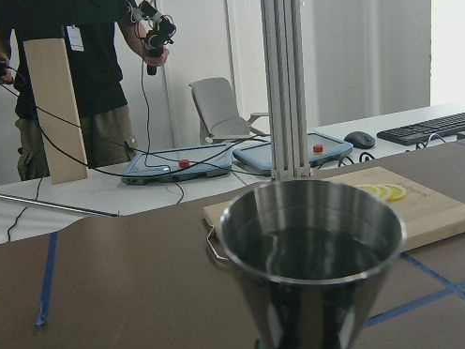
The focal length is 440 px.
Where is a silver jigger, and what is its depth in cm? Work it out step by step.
Position in the image: (303, 301)
Opposite edges: (232, 266), (388, 266)
Size in the image = 388 - 232 = 156 px
True size ≈ 5.9 cm
Distance from the camera = focal length * true size / size in the image = 440 * 5.9 / 156 = 16.6 cm
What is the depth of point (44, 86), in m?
1.156
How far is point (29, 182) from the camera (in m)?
1.245
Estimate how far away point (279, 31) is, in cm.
72.2
